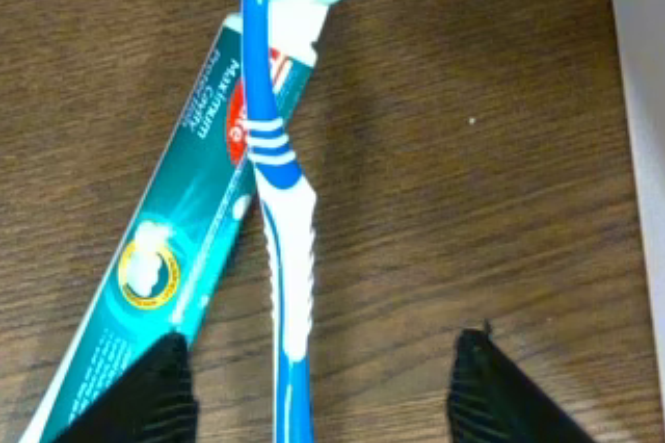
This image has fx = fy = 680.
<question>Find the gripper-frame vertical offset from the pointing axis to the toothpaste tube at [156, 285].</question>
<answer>The up/down offset of the toothpaste tube at [156, 285] from the tool axis, in the tool frame, is 0.021 m down.</answer>
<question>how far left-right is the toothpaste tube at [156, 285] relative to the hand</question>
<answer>0.035 m to the left to line up with the toothpaste tube at [156, 285].</answer>
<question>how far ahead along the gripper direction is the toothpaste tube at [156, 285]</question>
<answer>Approx. 0.043 m.</answer>
